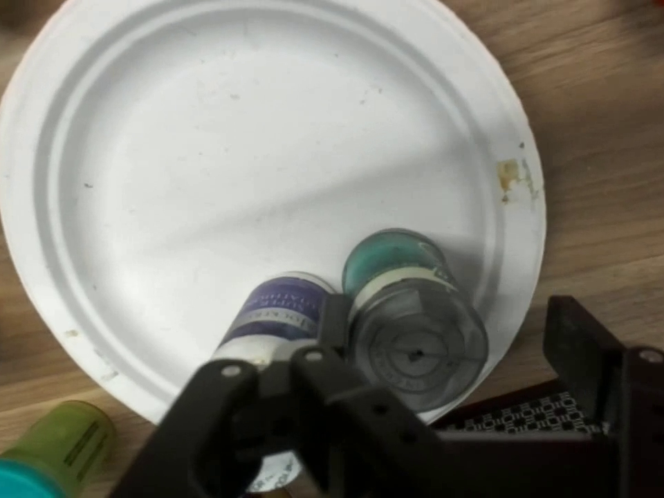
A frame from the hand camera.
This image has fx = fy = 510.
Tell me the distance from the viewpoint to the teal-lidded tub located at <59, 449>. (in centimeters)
approximately 24.2 centimeters
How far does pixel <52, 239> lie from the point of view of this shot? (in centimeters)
approximately 22.0 centimeters
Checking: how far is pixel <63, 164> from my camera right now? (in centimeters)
approximately 21.0 centimeters
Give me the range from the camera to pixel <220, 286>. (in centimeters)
approximately 23.2 centimeters
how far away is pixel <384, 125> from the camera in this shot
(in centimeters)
approximately 19.5 centimeters
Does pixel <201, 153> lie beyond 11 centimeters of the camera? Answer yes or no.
yes
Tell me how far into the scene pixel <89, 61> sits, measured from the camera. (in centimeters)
approximately 18.7 centimeters
